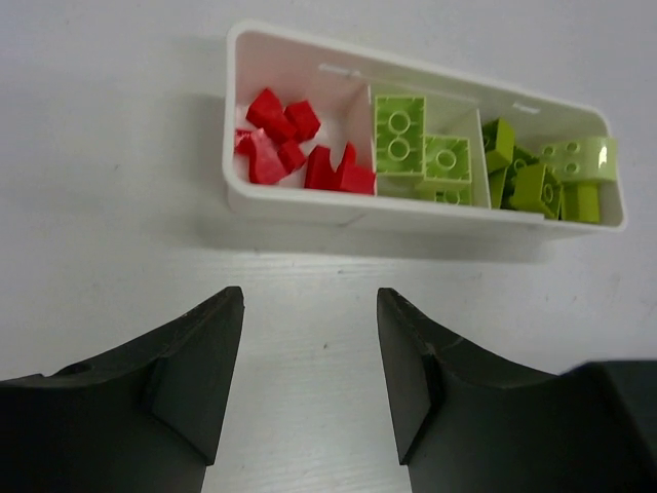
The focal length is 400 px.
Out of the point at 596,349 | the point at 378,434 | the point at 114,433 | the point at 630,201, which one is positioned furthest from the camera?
the point at 630,201

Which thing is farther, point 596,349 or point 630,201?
point 630,201

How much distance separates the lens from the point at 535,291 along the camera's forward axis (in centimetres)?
32.4

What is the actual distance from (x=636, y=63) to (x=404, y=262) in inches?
15.78

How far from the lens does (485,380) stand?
2.57 inches

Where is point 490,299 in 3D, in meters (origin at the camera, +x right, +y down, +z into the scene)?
(0.121, 0.036, 0.305)

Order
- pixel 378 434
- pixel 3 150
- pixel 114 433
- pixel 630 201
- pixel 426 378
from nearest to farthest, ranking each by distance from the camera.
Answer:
pixel 114 433 < pixel 426 378 < pixel 3 150 < pixel 378 434 < pixel 630 201

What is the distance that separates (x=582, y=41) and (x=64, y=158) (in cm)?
49.0

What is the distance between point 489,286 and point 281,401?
178 millimetres

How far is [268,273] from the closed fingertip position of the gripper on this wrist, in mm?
104

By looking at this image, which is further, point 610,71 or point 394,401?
point 610,71

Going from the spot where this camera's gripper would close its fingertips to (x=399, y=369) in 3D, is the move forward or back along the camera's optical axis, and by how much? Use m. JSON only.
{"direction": "back", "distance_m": 0.039}

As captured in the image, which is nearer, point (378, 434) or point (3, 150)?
point (3, 150)

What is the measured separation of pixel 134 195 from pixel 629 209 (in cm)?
43.7

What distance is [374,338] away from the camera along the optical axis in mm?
265

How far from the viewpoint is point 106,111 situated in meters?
0.23

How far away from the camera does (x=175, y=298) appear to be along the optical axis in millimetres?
226

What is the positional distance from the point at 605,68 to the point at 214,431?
51.3cm

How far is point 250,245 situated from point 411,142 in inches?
4.66

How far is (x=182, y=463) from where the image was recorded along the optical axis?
89 millimetres

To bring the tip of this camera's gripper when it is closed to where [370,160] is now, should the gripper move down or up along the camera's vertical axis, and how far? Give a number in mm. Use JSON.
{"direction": "up", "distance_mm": 72}

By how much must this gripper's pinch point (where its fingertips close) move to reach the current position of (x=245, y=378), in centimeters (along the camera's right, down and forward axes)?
(-4.3, 5.6, 8.1)

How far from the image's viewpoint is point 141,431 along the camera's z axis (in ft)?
0.23

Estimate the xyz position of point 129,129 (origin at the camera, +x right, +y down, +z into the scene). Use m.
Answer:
(-0.119, -0.072, 0.236)

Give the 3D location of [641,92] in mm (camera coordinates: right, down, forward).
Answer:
(343, -176, 439)

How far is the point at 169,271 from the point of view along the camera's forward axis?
228 millimetres

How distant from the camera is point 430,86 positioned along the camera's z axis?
25.9 cm
